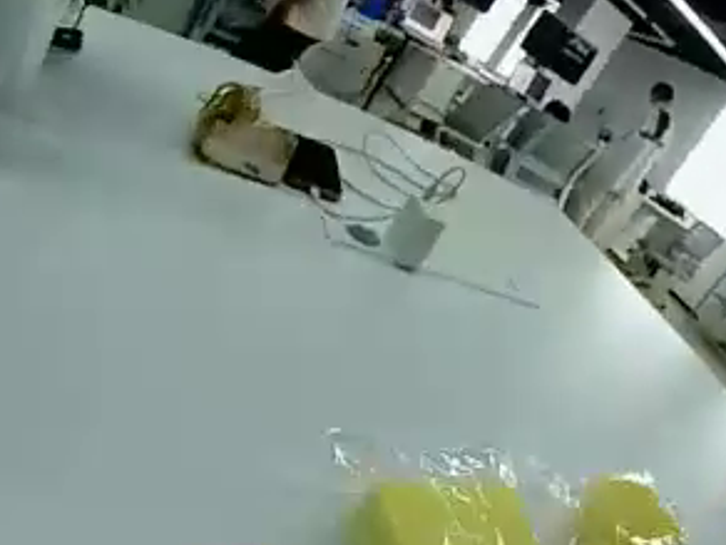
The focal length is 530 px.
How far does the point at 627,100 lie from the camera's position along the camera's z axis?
19.812 ft

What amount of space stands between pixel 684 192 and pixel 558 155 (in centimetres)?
296.1

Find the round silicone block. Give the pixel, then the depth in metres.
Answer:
(627, 526), 0.282 metres

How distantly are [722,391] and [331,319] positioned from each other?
2.388 feet

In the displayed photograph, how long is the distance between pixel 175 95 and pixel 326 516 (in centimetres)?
59.5

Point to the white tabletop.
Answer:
(3, 337)

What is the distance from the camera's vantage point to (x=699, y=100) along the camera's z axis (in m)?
5.145

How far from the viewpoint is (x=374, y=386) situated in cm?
36.8

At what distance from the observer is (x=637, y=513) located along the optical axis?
0.295 metres

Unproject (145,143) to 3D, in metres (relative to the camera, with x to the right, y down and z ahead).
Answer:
(-0.234, -0.133, 0.509)

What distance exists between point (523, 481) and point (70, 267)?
13.74 inches

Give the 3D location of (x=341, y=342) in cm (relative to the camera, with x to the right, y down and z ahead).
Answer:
(-1.7, 5.2, 39.5)

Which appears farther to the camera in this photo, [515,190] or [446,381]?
[515,190]

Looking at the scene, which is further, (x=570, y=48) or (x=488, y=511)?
(x=570, y=48)

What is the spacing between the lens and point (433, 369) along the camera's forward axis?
0.418m

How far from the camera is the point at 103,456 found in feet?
0.735

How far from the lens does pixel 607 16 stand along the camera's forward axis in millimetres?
5887

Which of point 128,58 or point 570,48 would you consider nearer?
point 128,58

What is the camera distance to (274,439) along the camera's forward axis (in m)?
0.287
